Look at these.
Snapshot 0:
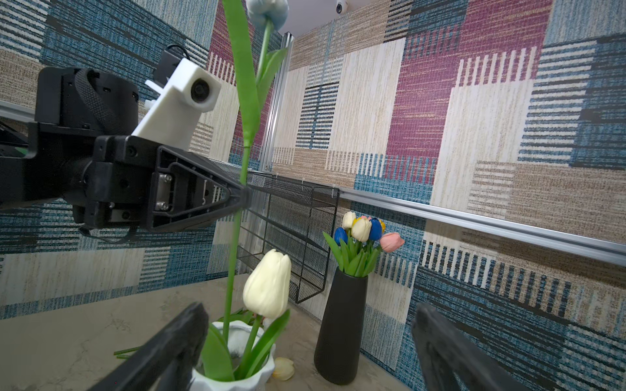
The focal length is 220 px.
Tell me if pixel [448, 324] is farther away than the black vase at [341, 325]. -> no
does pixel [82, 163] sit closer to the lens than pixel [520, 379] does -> yes
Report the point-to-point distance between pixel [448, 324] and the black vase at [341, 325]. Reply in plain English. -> It comes to 450 mm.
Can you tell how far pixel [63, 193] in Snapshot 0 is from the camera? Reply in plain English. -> 198 mm from the camera.
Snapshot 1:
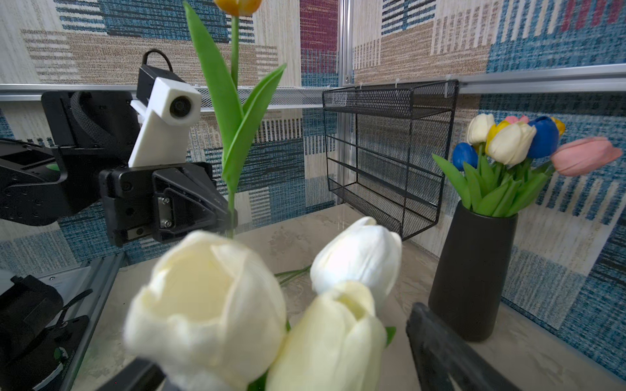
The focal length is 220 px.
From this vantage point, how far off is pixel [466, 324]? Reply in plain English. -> 358 mm, roughly.
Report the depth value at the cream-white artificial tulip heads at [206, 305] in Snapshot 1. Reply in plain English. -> Roughly 45 mm.
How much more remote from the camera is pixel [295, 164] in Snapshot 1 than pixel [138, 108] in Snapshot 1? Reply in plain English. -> It's 595 mm farther away.
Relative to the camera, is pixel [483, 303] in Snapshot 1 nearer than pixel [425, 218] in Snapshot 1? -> yes
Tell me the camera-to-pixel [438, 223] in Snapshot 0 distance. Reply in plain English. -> Close to 533 mm.
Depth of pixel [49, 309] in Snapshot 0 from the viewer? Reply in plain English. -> Roughly 542 mm.
